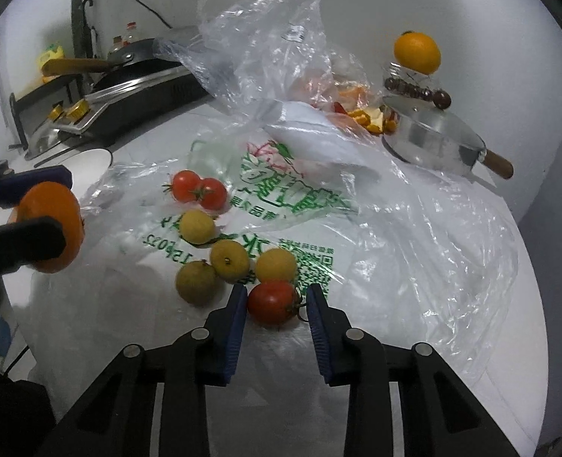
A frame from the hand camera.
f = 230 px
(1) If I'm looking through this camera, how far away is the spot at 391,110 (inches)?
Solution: 10.2in
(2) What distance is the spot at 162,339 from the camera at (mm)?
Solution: 112mm
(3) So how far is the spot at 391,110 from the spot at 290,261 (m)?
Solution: 0.261m
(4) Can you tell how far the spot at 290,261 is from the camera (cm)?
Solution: 13.5cm
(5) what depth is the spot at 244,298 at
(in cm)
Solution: 10.7cm
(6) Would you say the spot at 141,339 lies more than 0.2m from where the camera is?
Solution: no
